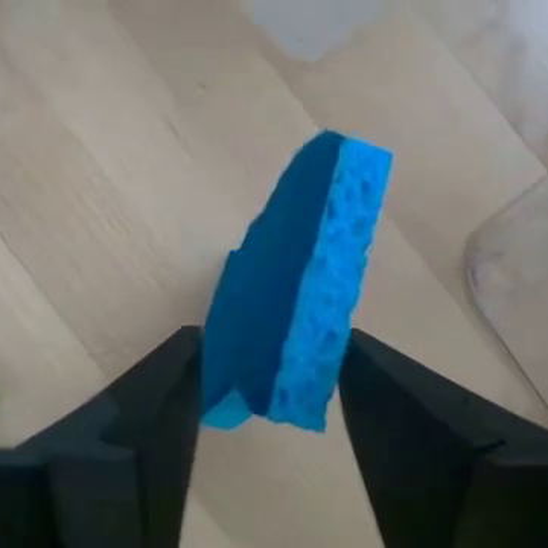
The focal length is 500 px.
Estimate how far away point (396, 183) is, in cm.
23.2
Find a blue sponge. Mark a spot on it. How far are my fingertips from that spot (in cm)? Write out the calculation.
Where the fingertips would meet: pixel (276, 358), depth ≈ 10.9 cm
Blue sponge: pixel (279, 320), depth ≈ 10.1 cm
Ahead = object depth - fingertip depth = 10.1 - 10.9 = -0.8 cm
Right of the fingertips ≈ 0.0 cm
Down from the fingertips ≈ -0.9 cm
Distance = √(ahead² + right² + down²) = √((-0.8)² + 0.0² + (-0.9)²) = 1.2 cm
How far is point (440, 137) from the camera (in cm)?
24.3
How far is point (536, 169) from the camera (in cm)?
25.3
